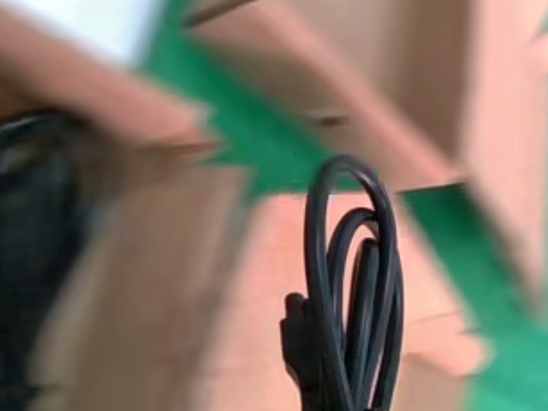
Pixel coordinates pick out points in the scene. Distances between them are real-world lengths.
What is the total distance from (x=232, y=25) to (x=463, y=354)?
0.240 metres

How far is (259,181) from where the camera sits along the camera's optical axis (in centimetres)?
35.9

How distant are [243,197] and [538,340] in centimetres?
31.0

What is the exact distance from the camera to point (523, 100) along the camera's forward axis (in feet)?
1.891

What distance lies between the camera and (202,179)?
11.89 inches

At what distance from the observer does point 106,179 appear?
0.290 m

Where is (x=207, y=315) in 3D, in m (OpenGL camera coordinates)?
(-0.026, -0.043, -0.281)

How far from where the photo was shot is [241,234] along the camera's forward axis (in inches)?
11.93

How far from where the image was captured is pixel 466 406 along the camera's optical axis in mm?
455

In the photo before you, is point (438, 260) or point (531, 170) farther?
point (531, 170)

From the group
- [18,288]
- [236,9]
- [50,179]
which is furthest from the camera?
[236,9]

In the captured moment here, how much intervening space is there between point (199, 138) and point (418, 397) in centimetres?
22.4

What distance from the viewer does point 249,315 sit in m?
0.297

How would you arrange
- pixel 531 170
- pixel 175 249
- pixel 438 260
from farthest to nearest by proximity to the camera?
1. pixel 531 170
2. pixel 438 260
3. pixel 175 249

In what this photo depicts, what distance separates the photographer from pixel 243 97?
36.0 cm

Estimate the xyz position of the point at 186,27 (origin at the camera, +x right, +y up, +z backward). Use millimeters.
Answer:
(-41, 85, -337)

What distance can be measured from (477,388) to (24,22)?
0.370m

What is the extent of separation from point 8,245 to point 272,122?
168 millimetres

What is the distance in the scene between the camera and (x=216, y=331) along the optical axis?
27.9 centimetres

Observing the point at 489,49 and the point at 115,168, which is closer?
the point at 115,168

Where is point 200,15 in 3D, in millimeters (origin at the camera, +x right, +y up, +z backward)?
(-34, 90, -331)

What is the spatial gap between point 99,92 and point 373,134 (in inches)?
6.40

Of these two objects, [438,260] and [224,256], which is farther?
[438,260]
